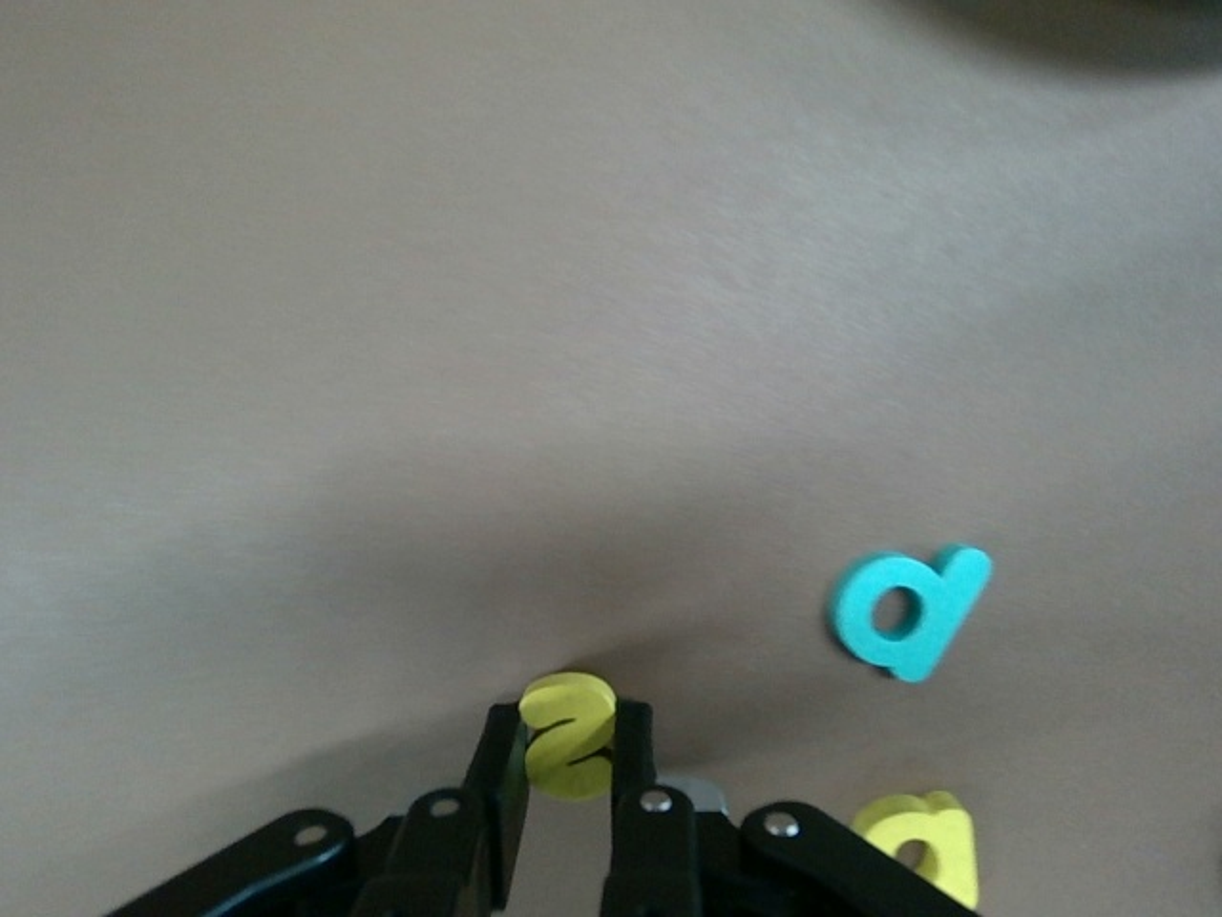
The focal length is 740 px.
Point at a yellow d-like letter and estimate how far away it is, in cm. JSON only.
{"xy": [925, 833], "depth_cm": 15.8}
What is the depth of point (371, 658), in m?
0.164
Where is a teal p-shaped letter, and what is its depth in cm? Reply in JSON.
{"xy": [904, 612], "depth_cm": 16.0}
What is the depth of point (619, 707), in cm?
15.8
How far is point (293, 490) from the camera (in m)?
0.162
